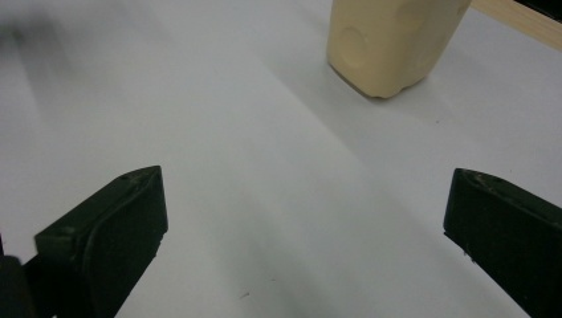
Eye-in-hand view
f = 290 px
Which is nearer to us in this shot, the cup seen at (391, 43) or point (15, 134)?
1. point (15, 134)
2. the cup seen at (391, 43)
2. the cup seen at (391, 43)
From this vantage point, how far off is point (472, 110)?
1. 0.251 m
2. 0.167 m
1. 0.251 m
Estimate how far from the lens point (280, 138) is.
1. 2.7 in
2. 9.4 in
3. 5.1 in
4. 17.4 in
2. 9.4 in
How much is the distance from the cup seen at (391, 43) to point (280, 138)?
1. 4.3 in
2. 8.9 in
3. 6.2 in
1. 4.3 in
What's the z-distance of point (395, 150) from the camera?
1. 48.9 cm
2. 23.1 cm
2. 23.1 cm
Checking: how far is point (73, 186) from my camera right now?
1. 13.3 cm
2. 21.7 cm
2. 21.7 cm
